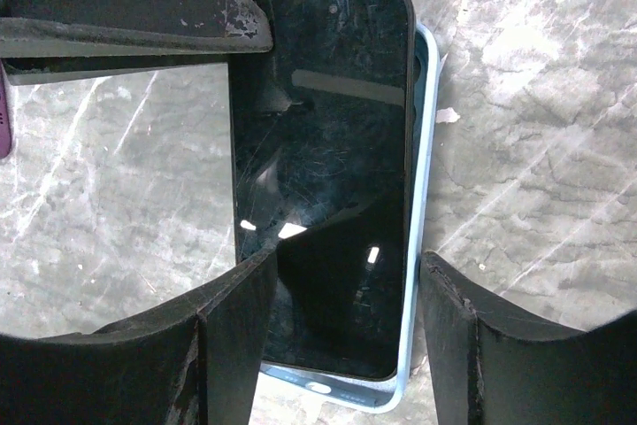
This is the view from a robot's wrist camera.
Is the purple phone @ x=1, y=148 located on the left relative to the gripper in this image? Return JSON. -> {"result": true}
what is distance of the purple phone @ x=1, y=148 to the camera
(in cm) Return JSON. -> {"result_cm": 21.2}
